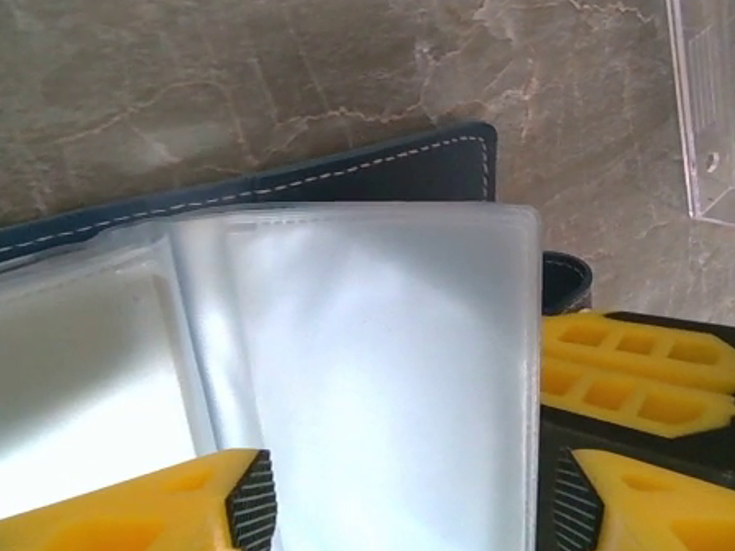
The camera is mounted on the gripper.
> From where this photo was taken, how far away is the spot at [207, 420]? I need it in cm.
Estimated at 12.4 cm.
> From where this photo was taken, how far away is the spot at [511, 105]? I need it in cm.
Estimated at 15.1 cm.
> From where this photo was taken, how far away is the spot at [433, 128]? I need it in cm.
Estimated at 14.2 cm.
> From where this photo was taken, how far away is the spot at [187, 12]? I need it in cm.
Estimated at 10.6 cm.
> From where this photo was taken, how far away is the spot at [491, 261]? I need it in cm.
Estimated at 9.2 cm.
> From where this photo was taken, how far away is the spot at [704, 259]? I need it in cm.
Estimated at 23.1 cm.
